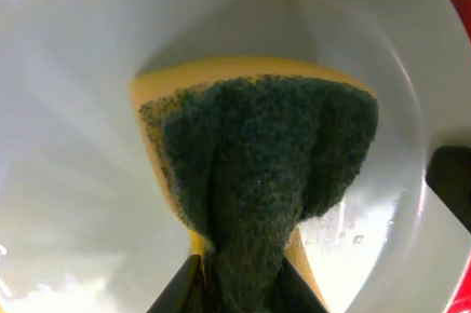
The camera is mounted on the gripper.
1. Please report the distance between the fingertips and the grey-and-yellow sponge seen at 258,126. Answer in cm. Round it.
approximately 5 cm
2. How should I move — left/right, up/down — so the gripper aims at the white plate seen at 28,30? Answer in cm. Round it.
left by 5 cm and up by 6 cm
3. fingertips to the white plate seen at 28,30, forward component along the gripper's pointing direction only? Answer in cm. Round it.
approximately 1 cm
